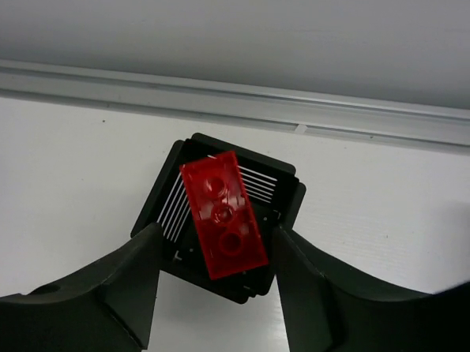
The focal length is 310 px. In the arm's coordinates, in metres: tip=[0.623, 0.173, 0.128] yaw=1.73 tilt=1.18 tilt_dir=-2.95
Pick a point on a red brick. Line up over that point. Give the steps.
Red brick: pixel (223, 222)
Spot straight below the gripper: (217, 231)
Offset right in the picture: about 0.004 m
Offset up in the picture: about 0.003 m
Picture right, in the arm's axes = (cos(yaw), sin(yaw)) = (cos(1.73), sin(1.73)) = (-0.159, 0.987)
Picture up, in the arm's axes = (-sin(yaw), cos(yaw)) = (-0.987, -0.159)
Move = offset right * picture right + offset up * picture up = 0.004 * (-0.159, 0.987) + 0.003 * (-0.987, -0.159) = (-0.004, 0.003) m
Goal = tip + move = (0.623, 0.173) + (-0.004, 0.003) = (0.619, 0.176) m
Distance to move = sqrt((-0.004)^2 + 0.003^2) = 0.005 m
Lined up before moving (within 0.02 m)? 0.005 < 0.02, so yes
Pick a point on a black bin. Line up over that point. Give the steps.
Black bin: pixel (163, 189)
Spot straight below the gripper: (217, 231)
Offset right in the picture: about -0.037 m
Offset up in the picture: about 0.033 m
Picture right, in the arm's axes = (cos(yaw), sin(yaw)) = (cos(1.73), sin(1.73)) = (-0.159, 0.987)
Picture up, in the arm's axes = (-sin(yaw), cos(yaw)) = (-0.987, -0.159)
Move = offset right * picture right + offset up * picture up = -0.037 * (-0.159, 0.987) + 0.033 * (-0.987, -0.159) = (-0.027, -0.042) m
Goal = tip + move = (0.623, 0.173) + (-0.027, -0.042) = (0.596, 0.131) m
Distance to move = sqrt((-0.027)^2 + (-0.042)^2) = 0.050 m
Lined up before moving (within 0.02 m)? 0.050 >= 0.02, so no
